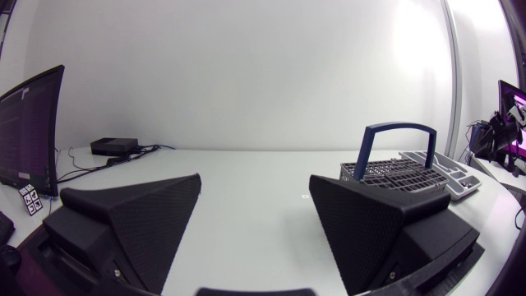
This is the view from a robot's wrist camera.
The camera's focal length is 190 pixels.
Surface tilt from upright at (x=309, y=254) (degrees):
90
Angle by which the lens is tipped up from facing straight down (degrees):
73
